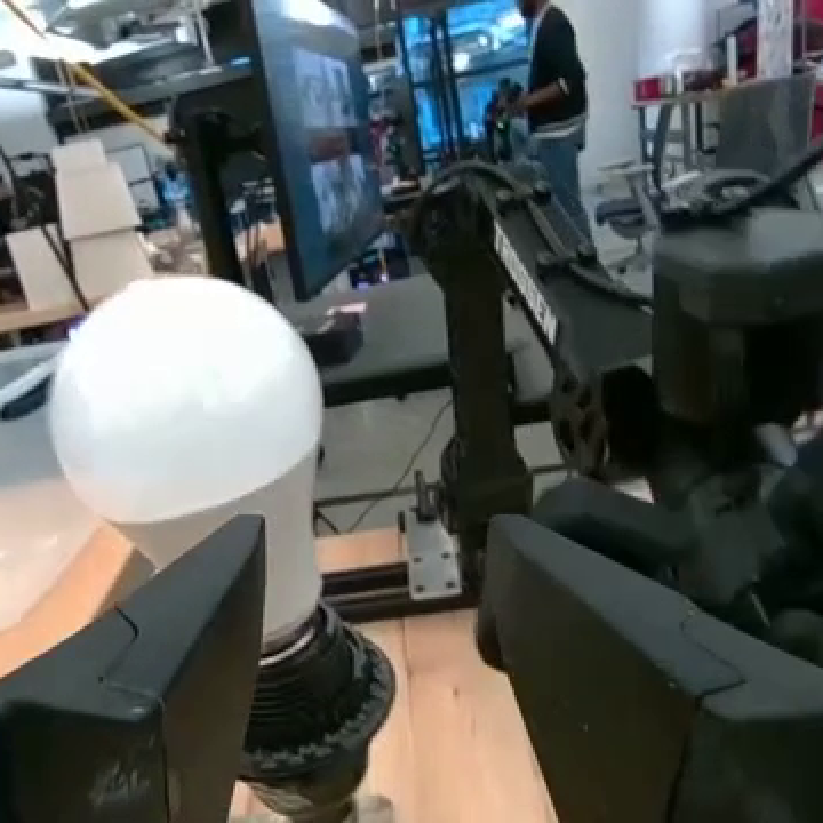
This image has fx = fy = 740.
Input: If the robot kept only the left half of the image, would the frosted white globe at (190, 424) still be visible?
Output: yes
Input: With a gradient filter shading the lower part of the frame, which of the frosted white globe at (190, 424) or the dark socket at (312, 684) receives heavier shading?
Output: the dark socket
